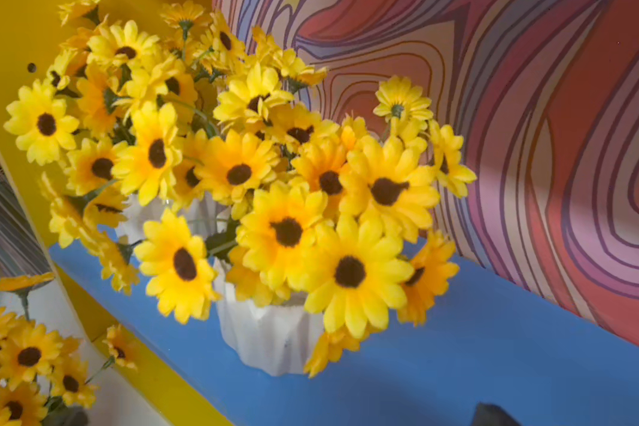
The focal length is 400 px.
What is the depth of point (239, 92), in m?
0.20
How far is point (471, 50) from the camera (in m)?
0.43
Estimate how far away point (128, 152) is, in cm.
17.5
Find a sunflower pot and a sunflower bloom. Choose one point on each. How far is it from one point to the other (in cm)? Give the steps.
Sunflower pot: pixel (273, 335), depth ~ 23.5 cm
Sunflower bloom: pixel (360, 270), depth ~ 14.1 cm
Gap across the image ~ 6.1 cm
Depth gap = 23.5 - 14.1 = 9.4 cm
Straight-line distance = sqrt(gap across the image**2 + depth gap**2) = sqrt(6.1**2 + 9.4**2) = 11.2 cm
